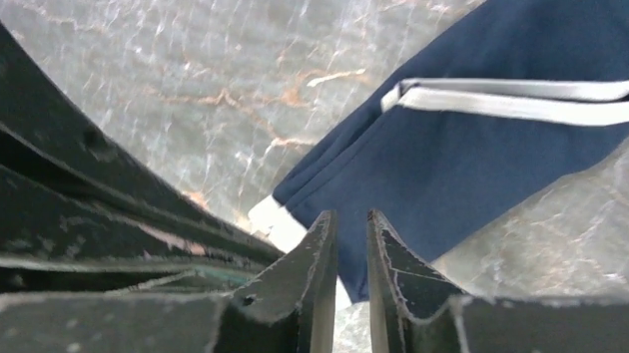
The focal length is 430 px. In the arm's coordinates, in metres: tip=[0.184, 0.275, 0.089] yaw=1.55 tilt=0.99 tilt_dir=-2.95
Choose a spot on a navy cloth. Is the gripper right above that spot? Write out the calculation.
Navy cloth: at (436, 167)
Where the gripper would land: (401, 213)
Error right in the image ≈ 0.021 m
Error up in the image ≈ 0.023 m
Image right, in the arm's axes = (cos(yaw), sin(yaw)) = (cos(1.55), sin(1.55)) = (0.021, 1.000)
Image up, in the arm's axes = (-sin(yaw), cos(yaw)) = (-1.000, 0.021)
Move = error right * image right + error up * image up = 0.021 * (0.021, 1.000) + 0.023 * (-1.000, 0.021) = (-0.023, 0.021) m
Target = tip + move = (0.184, 0.275) + (-0.023, 0.021) = (0.161, 0.296) m
Length of the move = sqrt((-0.023)^2 + 0.021^2) = 0.031 m
Lined up (within 0.02 m)? 0.031 >= 0.02, so no
